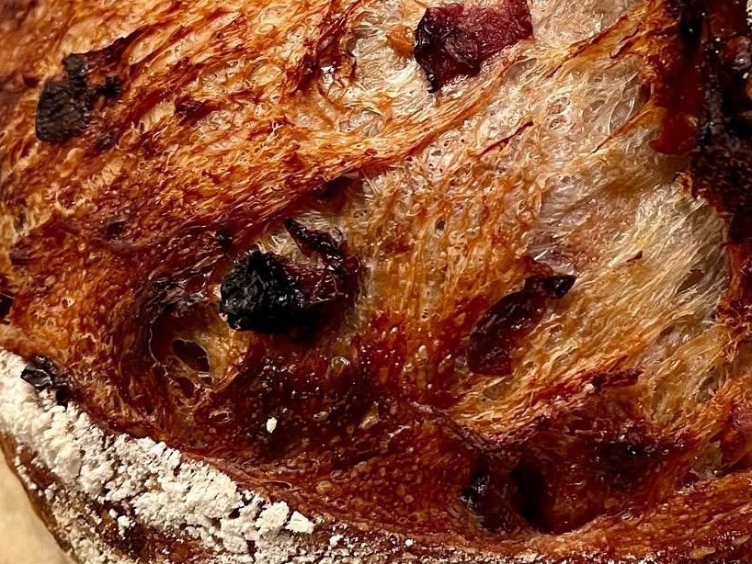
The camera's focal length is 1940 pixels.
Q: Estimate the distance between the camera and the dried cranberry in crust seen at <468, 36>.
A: 33.1 centimeters.
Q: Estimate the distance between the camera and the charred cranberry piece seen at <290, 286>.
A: 32.3 centimeters.
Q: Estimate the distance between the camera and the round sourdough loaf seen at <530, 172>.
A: 32.6 centimeters.
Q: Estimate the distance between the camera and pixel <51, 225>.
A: 34.3 centimeters.
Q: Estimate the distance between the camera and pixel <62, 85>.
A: 34.6 centimeters.
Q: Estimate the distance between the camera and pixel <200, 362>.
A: 33.7 centimeters.
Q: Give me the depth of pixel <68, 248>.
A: 34.2 centimeters.
